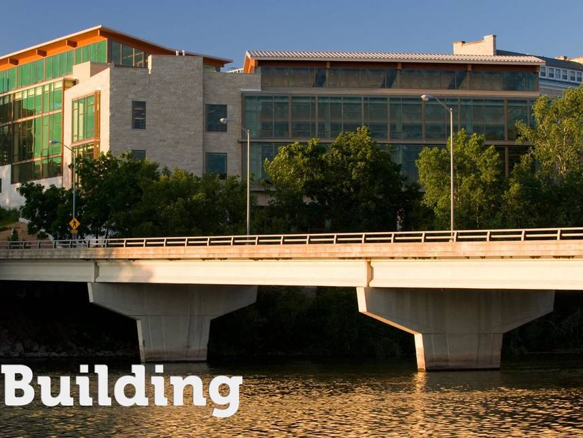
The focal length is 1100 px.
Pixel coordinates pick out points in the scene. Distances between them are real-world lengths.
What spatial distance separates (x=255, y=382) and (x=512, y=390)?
1243 cm

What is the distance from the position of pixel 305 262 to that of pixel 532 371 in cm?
1410

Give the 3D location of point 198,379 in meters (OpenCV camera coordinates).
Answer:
(-4.61, 7.95, 54.75)

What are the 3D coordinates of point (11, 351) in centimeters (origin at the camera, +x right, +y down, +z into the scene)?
(-1924, 910, 7601)

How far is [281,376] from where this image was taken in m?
56.4

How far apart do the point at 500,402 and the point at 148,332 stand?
97.4 ft

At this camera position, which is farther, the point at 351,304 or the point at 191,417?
the point at 351,304

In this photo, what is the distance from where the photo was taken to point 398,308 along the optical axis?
173 feet

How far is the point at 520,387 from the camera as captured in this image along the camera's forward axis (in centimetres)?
4849

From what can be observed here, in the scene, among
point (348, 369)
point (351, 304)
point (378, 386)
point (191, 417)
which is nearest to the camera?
point (191, 417)

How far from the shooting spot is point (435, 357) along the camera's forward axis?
54.6 m

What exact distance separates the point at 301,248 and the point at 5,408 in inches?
666

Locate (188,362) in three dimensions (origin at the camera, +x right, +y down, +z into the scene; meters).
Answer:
(-6.32, 8.77, 67.55)

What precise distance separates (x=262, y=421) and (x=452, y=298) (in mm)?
18143

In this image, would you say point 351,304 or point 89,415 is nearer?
point 89,415

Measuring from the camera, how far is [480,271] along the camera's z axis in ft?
153

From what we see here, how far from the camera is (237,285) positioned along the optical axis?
6337cm

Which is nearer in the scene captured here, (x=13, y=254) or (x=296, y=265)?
(x=296, y=265)

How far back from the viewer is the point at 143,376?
189 feet

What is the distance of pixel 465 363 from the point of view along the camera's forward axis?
54.7m

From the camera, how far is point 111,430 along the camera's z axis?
37294 millimetres

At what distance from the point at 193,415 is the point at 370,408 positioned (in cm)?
668

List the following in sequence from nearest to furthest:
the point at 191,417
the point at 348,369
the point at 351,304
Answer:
the point at 191,417
the point at 348,369
the point at 351,304
